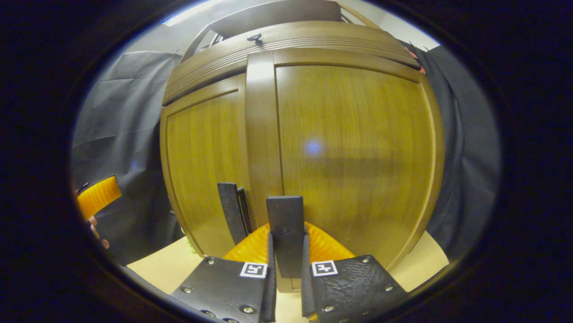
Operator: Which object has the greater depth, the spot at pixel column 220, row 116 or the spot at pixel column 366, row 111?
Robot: the spot at pixel column 220, row 116
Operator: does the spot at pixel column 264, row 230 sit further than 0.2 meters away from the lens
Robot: no
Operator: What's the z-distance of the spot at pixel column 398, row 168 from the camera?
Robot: 0.145 meters
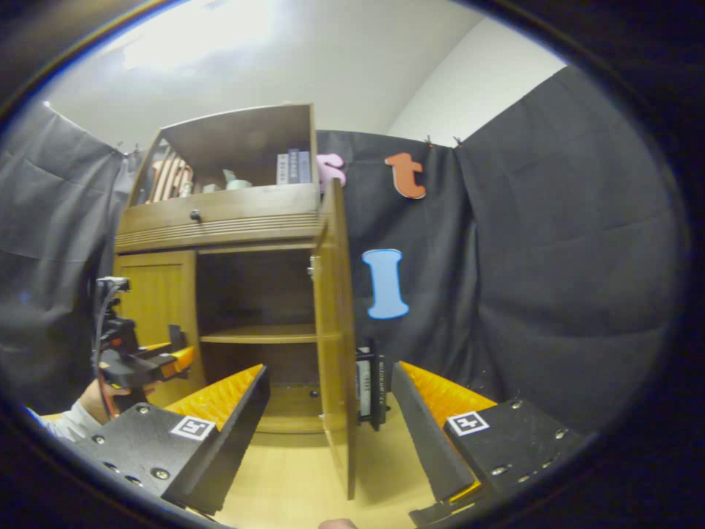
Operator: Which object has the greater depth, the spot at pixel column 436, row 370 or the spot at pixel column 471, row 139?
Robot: the spot at pixel column 471, row 139
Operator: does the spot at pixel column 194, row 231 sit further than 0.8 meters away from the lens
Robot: no
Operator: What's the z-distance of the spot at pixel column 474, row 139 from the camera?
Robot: 1.028 meters
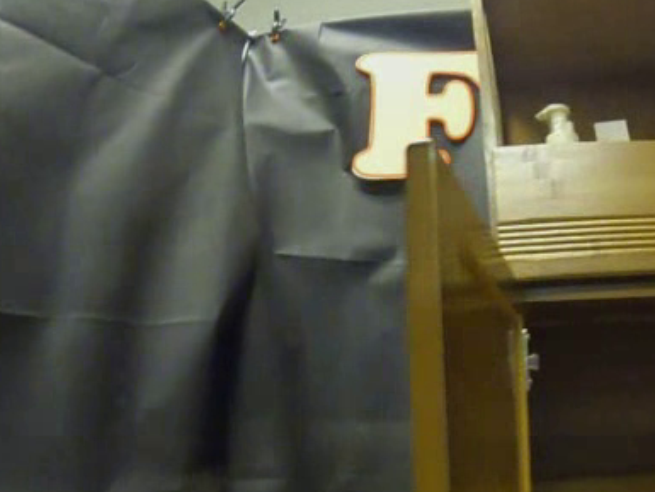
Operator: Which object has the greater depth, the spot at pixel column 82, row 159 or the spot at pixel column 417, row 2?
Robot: the spot at pixel column 417, row 2
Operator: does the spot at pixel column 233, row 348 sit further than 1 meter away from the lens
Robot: no
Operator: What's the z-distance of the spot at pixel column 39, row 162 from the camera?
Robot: 0.581 meters
